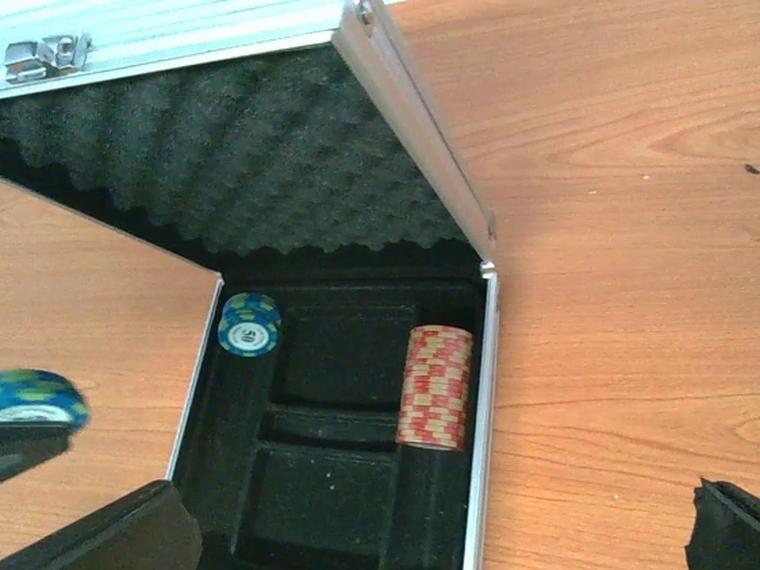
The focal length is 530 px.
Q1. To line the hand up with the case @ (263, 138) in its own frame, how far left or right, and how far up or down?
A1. left 3.0 in / up 1.8 in

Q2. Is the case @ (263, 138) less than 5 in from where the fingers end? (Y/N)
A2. N

